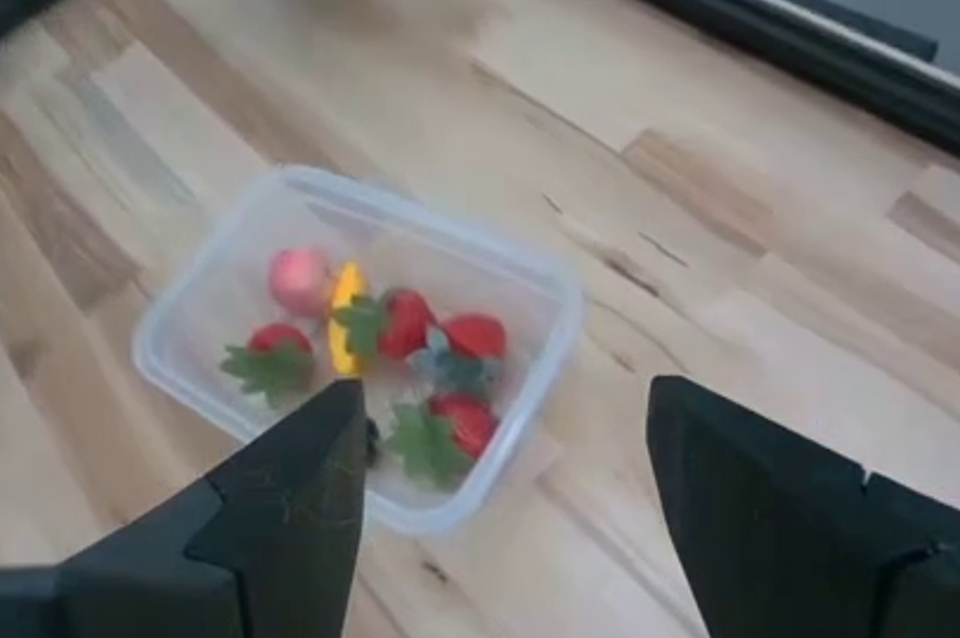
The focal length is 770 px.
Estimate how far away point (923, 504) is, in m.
0.067
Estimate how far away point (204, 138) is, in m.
0.472
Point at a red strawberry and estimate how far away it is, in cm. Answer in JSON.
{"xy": [462, 409], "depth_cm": 31.1}
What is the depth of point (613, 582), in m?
0.291
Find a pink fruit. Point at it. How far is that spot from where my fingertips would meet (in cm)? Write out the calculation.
Where the fingertips would meet: at (509, 405), depth ≈ 10.9 cm
Pink fruit: at (299, 265), depth ≈ 36.6 cm
Forward = object depth - fingertip depth = 36.6 - 10.9 = 25.7 cm
Right of the fingertips ≈ -7.5 cm
Down from the fingertips ≈ -2.2 cm
Straight-line distance = √(forward² + right² + down²) = √(25.7² + (-7.5)² + (-2.2)²) = 26.9 cm
